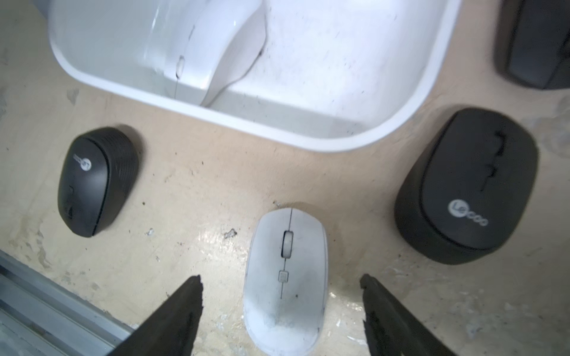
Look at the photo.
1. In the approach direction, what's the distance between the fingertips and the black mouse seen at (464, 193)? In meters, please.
0.040 meters
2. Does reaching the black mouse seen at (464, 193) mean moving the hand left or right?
right
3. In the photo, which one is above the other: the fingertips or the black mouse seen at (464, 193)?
the black mouse seen at (464, 193)
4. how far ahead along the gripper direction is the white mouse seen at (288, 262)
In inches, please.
1.4 inches
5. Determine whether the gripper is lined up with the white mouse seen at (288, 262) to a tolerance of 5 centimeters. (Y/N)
Y
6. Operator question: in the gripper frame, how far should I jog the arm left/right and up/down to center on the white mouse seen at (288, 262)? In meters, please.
right 0.003 meters, then down 0.024 meters
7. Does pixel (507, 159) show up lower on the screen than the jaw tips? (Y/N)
N
